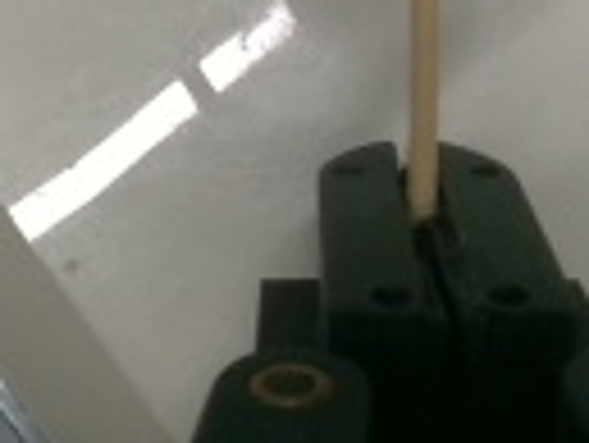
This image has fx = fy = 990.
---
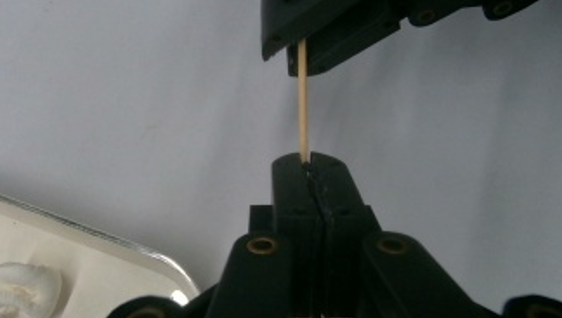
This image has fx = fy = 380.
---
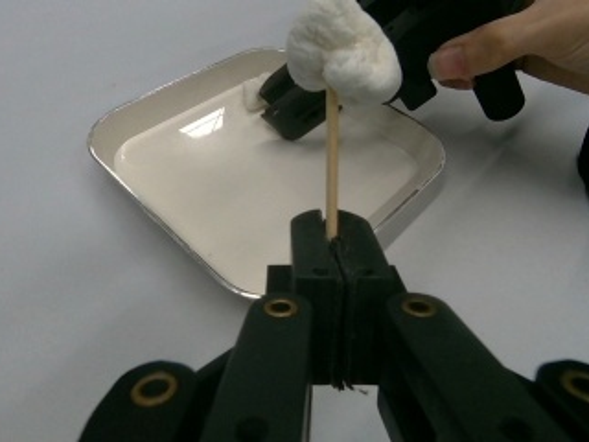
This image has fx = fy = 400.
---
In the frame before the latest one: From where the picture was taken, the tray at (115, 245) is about 14.1 centimeters away.
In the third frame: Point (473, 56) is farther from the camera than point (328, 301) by 9.7 centimeters.
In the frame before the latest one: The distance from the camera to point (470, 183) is 16.3 centimeters.
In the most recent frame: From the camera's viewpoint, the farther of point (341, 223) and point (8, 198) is point (8, 198).
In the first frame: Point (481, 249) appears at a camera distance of 8.4 centimeters.
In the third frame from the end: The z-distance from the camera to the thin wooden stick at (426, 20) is 9.0 centimeters.
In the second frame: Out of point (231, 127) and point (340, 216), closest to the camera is point (340, 216).
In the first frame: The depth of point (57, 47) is 11.5 centimeters.
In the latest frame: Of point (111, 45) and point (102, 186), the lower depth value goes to point (102, 186).
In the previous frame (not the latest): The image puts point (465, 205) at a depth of 16.0 centimeters.
